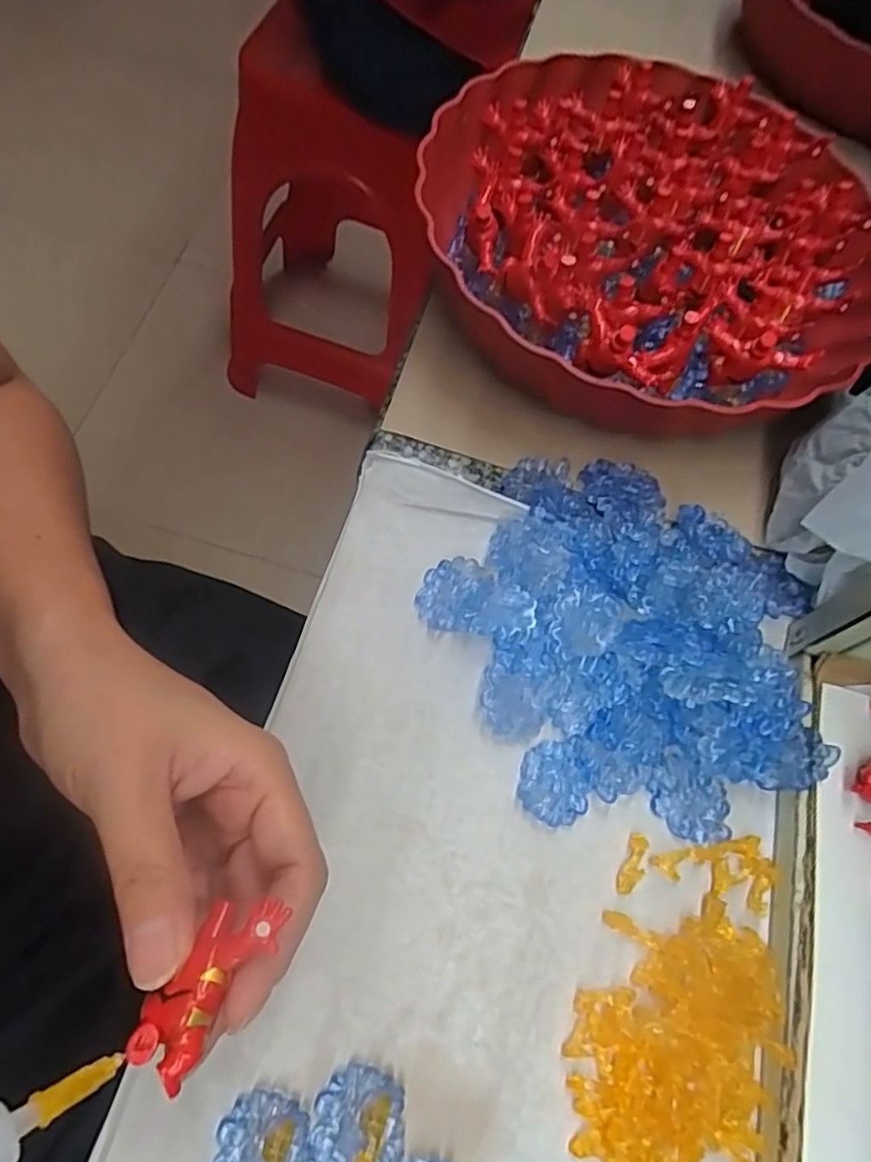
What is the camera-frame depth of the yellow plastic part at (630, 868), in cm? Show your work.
Edge pixels: (644, 835), (623, 896)
Real size across the line of sight ≈ 2.6 cm
Size in the image = √((644 - 623)² + (896 - 835)²) = 65 px
Focal length ≈ 640 px
Distance from the camera = focal length × real size / size in the image = 640 × 2.6 / 65 = 25.6 cm
